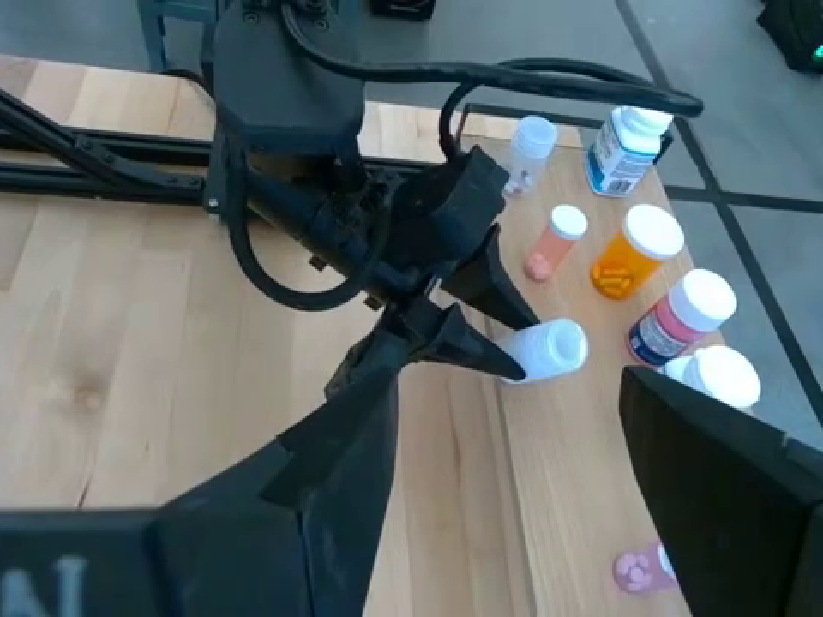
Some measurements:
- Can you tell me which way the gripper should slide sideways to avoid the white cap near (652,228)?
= left
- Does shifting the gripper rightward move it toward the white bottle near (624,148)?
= yes
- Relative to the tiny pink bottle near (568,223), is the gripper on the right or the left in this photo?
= left
